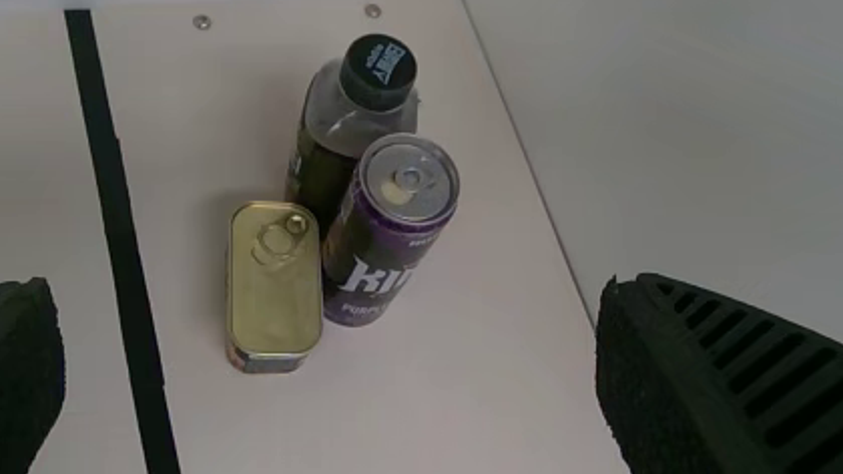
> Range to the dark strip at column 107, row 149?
54.0 cm
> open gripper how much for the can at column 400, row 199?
5.1 cm
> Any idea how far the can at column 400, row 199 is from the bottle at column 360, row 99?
6.2 cm
